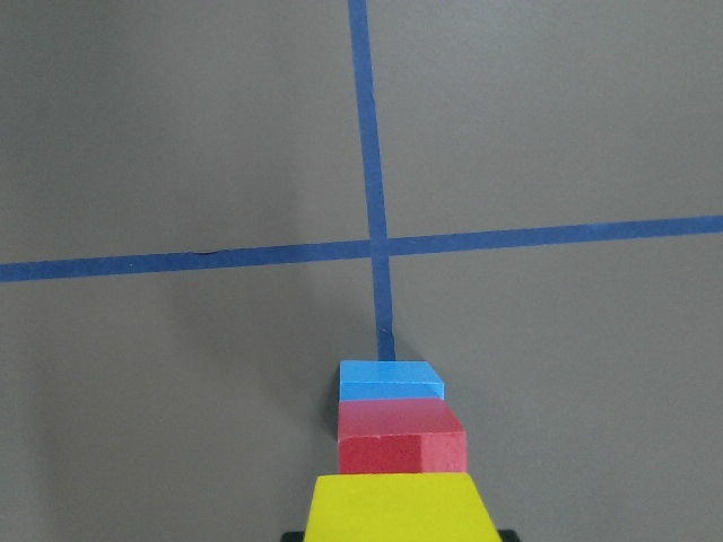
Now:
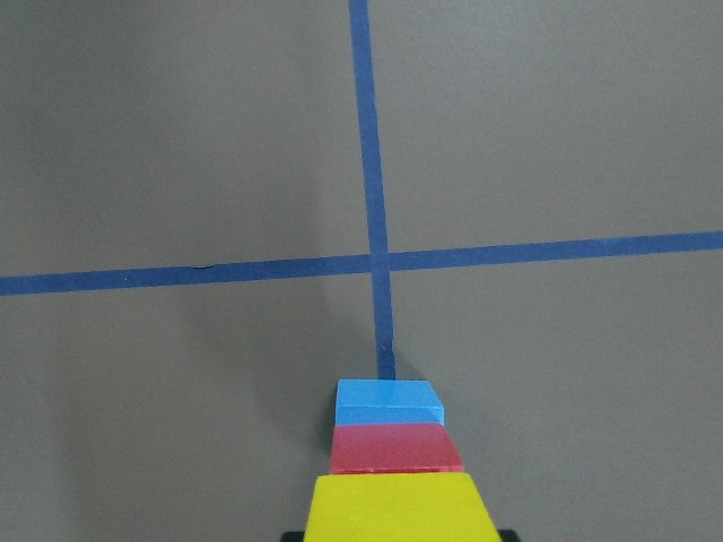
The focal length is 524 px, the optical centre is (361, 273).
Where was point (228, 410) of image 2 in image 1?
[232, 392]
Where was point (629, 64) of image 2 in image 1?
[616, 57]
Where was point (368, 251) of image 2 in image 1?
[368, 236]
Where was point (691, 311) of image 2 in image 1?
[678, 293]
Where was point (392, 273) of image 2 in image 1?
[391, 258]
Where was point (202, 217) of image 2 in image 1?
[206, 204]
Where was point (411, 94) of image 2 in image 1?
[408, 85]
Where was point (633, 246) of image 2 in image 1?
[622, 231]
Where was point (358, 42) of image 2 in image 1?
[357, 35]
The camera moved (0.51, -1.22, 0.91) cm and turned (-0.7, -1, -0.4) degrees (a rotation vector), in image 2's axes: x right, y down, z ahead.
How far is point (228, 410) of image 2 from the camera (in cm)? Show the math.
In image 1: (232, 392)
Lens distortion: small
With the camera's turn undone = (232, 392) rotated by (0.7, 1, 0.4) degrees = (241, 384)
Shift in y = 384 - 410 = -26 px
Pixels from centre = 384 - 273 = 111 px
Depth = (focal length * move down - pixels from centre * move ahead) / shift = (524 * (-1.22) - 111 * 0.91) / (-26) = (-639.28 - 101.01) / (-26) = -740.29 / (-26) = 28.5 cm
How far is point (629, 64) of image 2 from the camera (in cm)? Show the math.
In image 1: (616, 57)
Lens distortion: small
With the camera's turn undone = (616, 57) rotated by (0.7, 1, 0.4) degrees = (630, 49)
Shift in y = 49 - 64 = -15 px
Pixels from centre = 49 - 273 = -224 px
Depth = (focal length * move down - pixels from centre * move ahead) / shift = (524 * (-1.22) - (-224) * 0.91) / (-15) = (-639.28 - (-203.84)) / (-15) = -435.44 / (-15) = 29.0 cm
